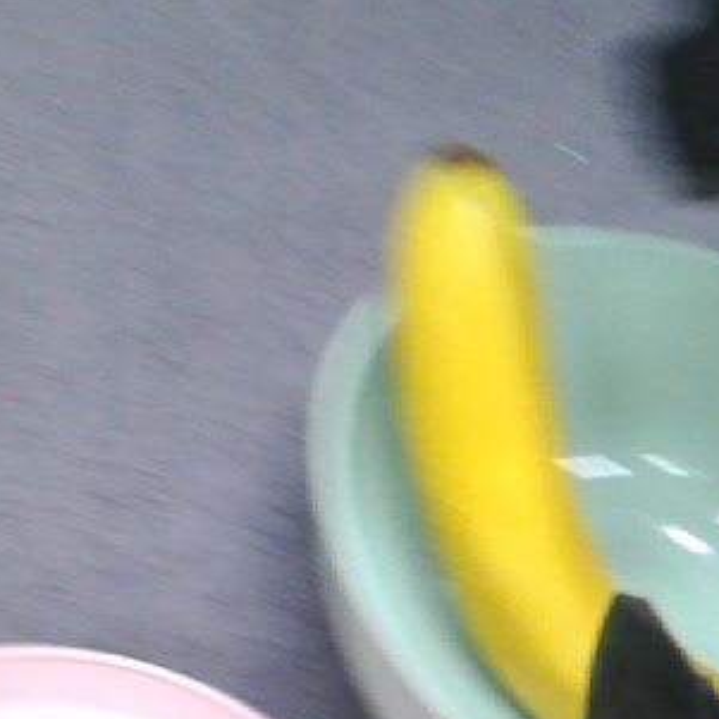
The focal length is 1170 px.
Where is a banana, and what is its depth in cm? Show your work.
Pixel: (481, 421)
Endpoints: (410, 474), (559, 440)
Size in pixels = sqrt((559 - 410)^2 + (474 - 440)^2) = 153 px
Real size ≈ 3.9 cm
Depth = focal length * real size / size in pixels = 1170 * 3.9 / 153 = 29.8 cm
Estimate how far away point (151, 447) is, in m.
0.388
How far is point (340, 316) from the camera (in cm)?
44.6
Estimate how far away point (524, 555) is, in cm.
29.6
